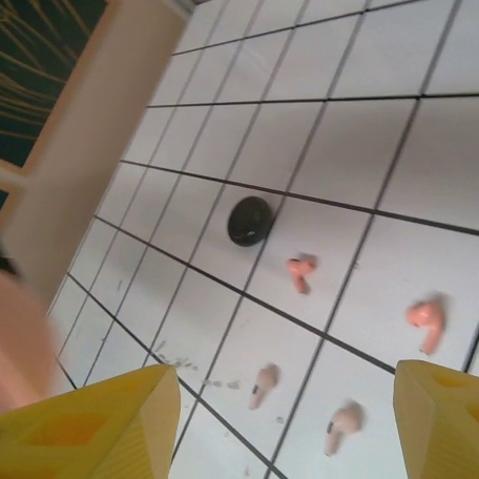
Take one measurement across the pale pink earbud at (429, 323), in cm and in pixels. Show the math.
Physical size ≈ 2.5 cm
Opposite edges: (419, 302), (438, 341)
Size in pixels = √((438 - 419)² + (341 - 302)²) = 43 px
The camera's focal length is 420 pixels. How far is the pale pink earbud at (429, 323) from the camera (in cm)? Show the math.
Distance from the camera = focal length × physical size / size in pixels = 420 × 2.5 / 43 = 24.4 cm
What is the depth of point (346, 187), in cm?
34.4
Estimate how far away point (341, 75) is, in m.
0.398
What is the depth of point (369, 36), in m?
0.392
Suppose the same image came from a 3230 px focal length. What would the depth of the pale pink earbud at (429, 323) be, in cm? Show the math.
Distance from the camera = focal length × physical size / size in pixels = 3230 × 2.5 / 43 = 187.8 cm
